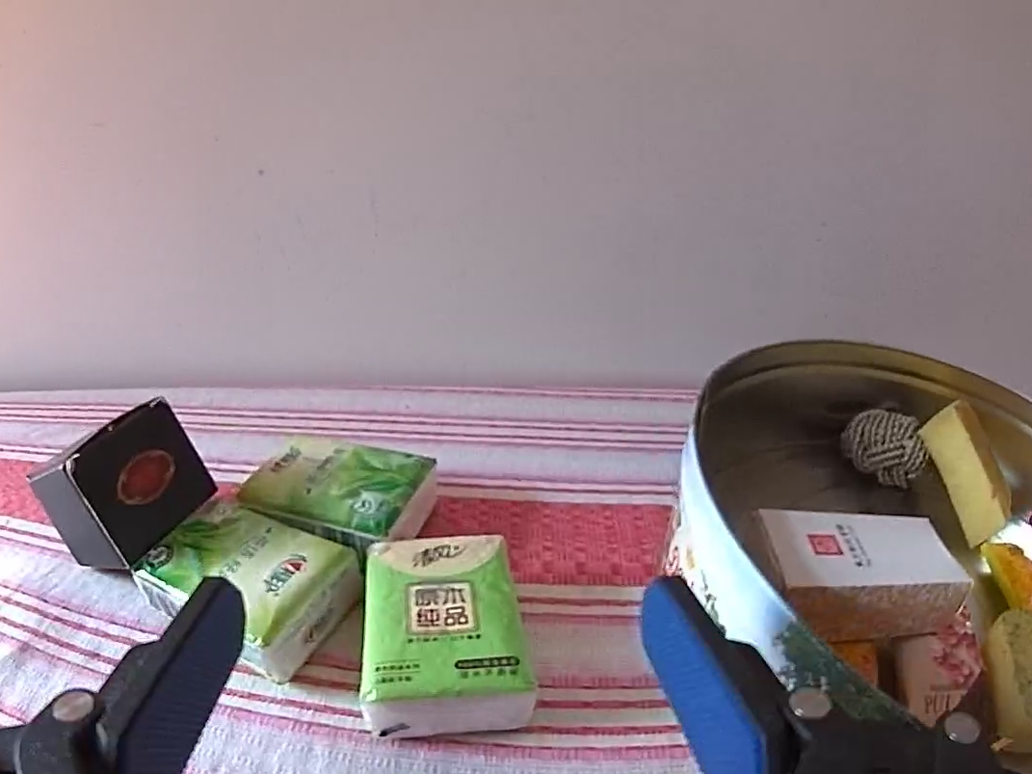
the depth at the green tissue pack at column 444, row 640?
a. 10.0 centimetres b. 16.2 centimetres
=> b
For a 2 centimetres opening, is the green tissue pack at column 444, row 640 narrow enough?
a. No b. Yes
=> a
